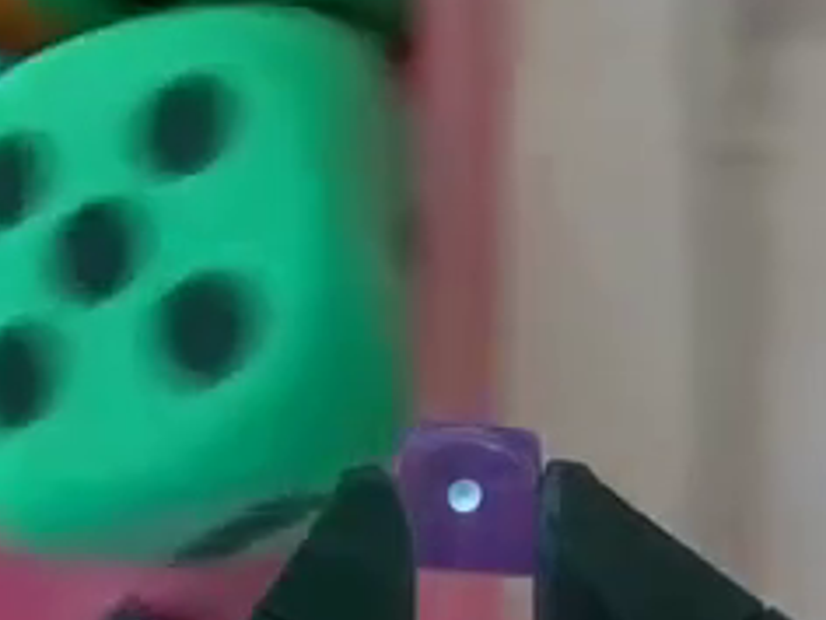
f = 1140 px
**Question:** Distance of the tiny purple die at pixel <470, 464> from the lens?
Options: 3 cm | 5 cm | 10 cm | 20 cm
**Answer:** 10 cm

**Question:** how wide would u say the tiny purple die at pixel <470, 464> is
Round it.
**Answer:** 1 cm

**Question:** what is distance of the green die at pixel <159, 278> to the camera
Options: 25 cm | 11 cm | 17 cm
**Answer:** 17 cm

